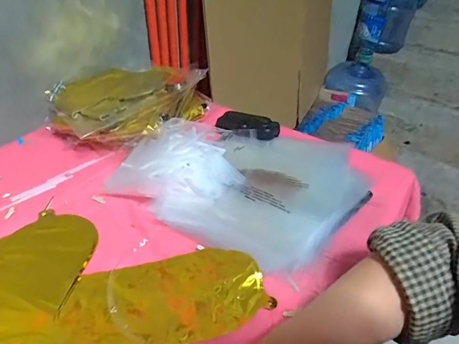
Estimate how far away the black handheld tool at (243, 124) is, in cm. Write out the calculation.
Edges: (218, 117), (279, 134)
Physical span parallel to the image plane: about 10.7 cm
Apparent span = sqrt((279 - 218)^2 + (134 - 117)^2) = 63 px
Focal length: about 370 px
Distance from the camera = focal length * physical span / apparent span = 370 * 10.7 / 63 = 62.8 cm
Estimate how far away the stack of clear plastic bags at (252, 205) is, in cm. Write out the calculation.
Edges: (108, 178), (352, 216)
Physical span parallel to the image plane: about 35.5 cm
Apparent span = sqrt((352 - 108)^2 + (216 - 178)^2) = 247 px
Distance from the camera = focal length * physical span / apparent span = 370 * 35.5 / 247 = 53.2 cm
